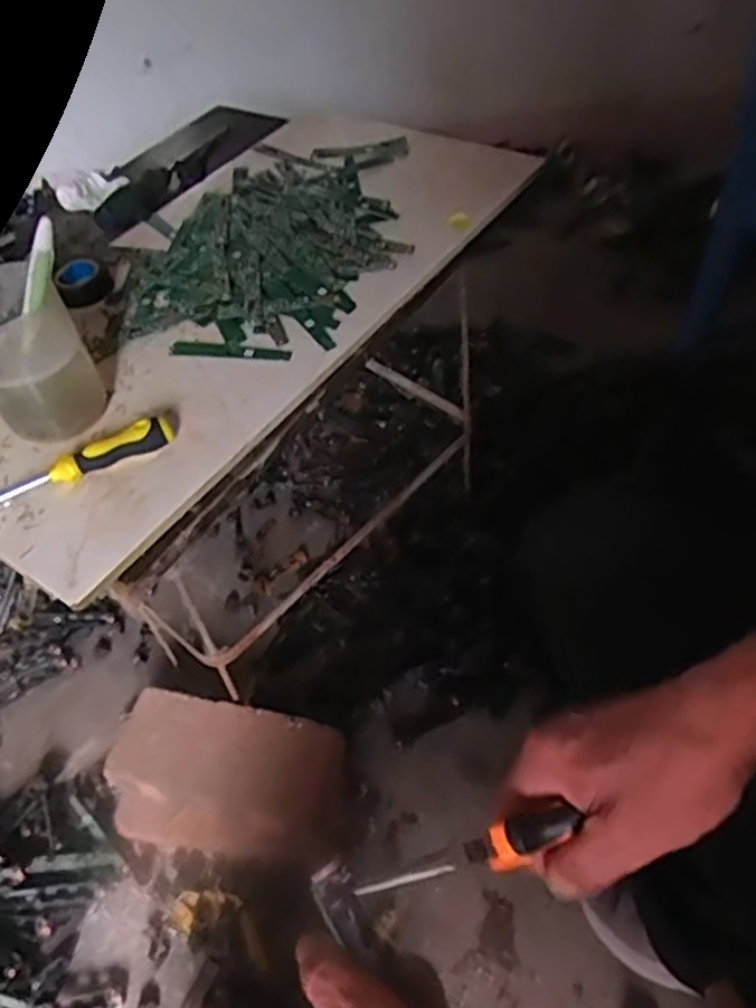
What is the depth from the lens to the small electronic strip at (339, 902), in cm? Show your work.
Opposite edges: (327, 863), (362, 958)
Actual size parallel to the image plane ≈ 4.1 cm
Size in pixels = √((362 - 327)² + (958 - 863)²) = 101 px
Focal length ≈ 770 px
Distance from the camera = focal length · actual size / size in pixels = 770 · 4.1 / 101 = 31.3 cm
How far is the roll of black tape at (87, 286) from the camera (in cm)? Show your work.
Opposite edges: (54, 281), (113, 281)
Actual size parallel to the image plane ≈ 5.2 cm
Size in pixels = 113 - 54 = 59 px
Distance from the camera = focal length · actual size / size in pixels = 770 · 5.2 / 59 = 67.9 cm
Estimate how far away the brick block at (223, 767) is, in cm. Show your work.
Opposite edges: (106, 758), (342, 805)
Actual size parallel to the image plane ≈ 24.7 cm
Size in pixels = √((342 - 106)² + (805 - 758)²) = 241 px
Distance from the camera = focal length · actual size / size in pixels = 770 · 24.7 / 241 = 78.9 cm
